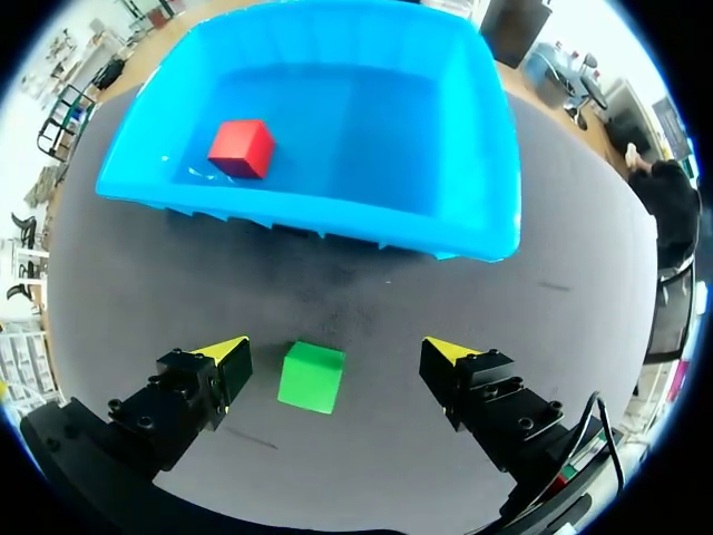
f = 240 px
the point at column 254, row 178 z-depth (mm) = 145
the point at column 246, row 415 range from camera (mm) = 136
the point at column 354, row 208 depth (from camera) (mm) = 72
the point at column 211, row 86 vs the point at column 220, row 139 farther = point at column 211, row 86
the point at column 439, row 77 / the point at column 211, row 86 distance (mm) = 205
